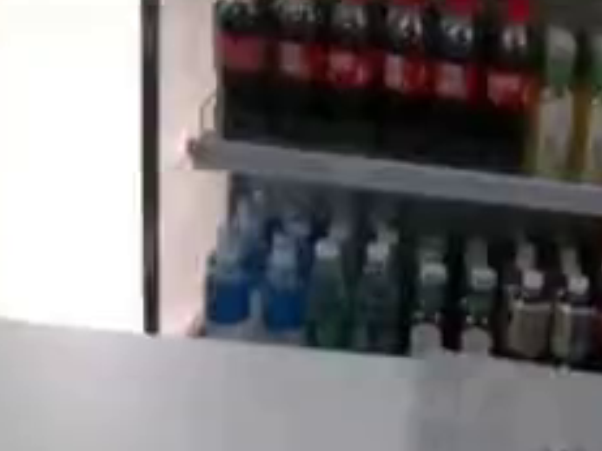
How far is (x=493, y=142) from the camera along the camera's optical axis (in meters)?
1.200

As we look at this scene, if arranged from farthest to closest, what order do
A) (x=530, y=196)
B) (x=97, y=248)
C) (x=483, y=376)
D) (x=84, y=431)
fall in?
1. (x=97, y=248)
2. (x=530, y=196)
3. (x=483, y=376)
4. (x=84, y=431)

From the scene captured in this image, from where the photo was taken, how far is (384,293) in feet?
4.078

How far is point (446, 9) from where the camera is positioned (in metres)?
1.172

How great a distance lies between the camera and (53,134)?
1.951 m

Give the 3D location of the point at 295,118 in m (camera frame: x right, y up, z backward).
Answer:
(0.000, 0.145, -1.231)

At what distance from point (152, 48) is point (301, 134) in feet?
0.738

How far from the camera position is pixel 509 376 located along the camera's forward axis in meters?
0.444

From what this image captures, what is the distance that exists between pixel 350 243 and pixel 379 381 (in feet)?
2.790

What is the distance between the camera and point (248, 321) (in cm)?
129.6

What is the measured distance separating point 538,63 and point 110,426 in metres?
0.922

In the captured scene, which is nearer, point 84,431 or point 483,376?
point 84,431

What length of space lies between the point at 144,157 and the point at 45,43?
2.815ft

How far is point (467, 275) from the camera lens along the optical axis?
1.255 meters

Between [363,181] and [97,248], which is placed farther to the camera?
[97,248]

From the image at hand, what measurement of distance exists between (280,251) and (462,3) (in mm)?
430

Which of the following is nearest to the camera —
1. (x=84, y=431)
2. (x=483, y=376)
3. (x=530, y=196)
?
(x=84, y=431)

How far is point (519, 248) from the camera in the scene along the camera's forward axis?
1326 millimetres

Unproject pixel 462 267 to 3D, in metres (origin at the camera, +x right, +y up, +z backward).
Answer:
(0.246, -0.063, -1.295)

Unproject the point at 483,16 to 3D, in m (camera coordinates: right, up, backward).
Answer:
(0.250, 0.285, -1.171)

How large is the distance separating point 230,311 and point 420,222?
33.2cm

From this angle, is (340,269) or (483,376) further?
(340,269)

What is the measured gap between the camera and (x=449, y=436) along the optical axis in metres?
0.386
